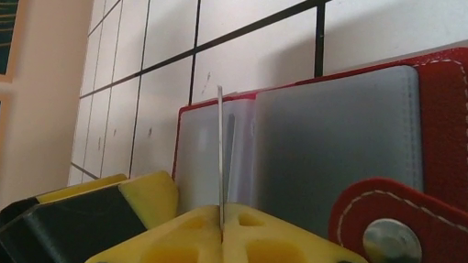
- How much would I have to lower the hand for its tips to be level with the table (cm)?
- 3.8 centimeters
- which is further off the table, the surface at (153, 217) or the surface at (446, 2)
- The surface at (153, 217)
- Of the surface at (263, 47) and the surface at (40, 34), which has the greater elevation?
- The surface at (40, 34)
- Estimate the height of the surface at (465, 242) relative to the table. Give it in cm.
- 1.6 centimeters
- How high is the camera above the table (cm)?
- 8.9 centimeters
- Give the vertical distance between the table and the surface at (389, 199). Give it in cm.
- 1.8 centimeters
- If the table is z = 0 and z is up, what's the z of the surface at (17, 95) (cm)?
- 8.7 centimeters
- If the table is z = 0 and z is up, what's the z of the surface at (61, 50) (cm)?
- 3.2 centimeters
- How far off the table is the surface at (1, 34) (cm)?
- 12.4 centimeters
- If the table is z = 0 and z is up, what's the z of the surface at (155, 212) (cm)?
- 2.8 centimeters
